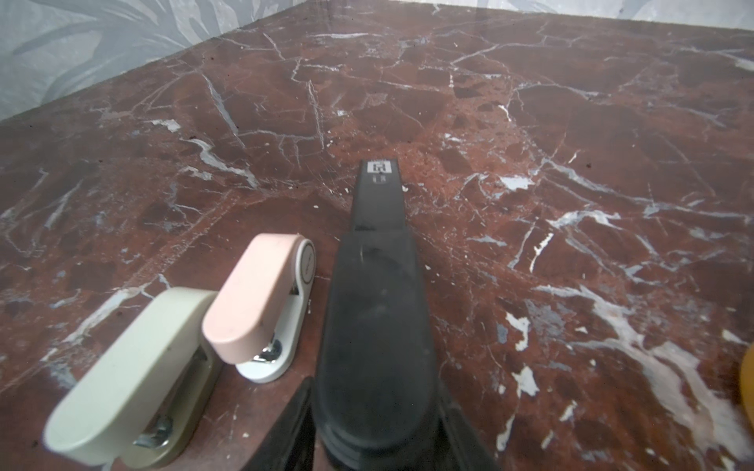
Operator: For a viewer looking at a mirror reflection of this photo, which item sits on the right-hand side, the beige mini stapler located at 129,413 or the small pink stapler located at 252,322?
Robot: the beige mini stapler
Operator: Using top-left origin pixel coordinates, which of the small pink stapler located at 252,322 or the beige mini stapler located at 129,413 has the maximum vertical coordinate?
Robot: the beige mini stapler
Operator: Supposing the image were spun a quarter turn twice, would the small pink stapler located at 252,322 lie to the left or right of the beige mini stapler located at 129,413?
Robot: left
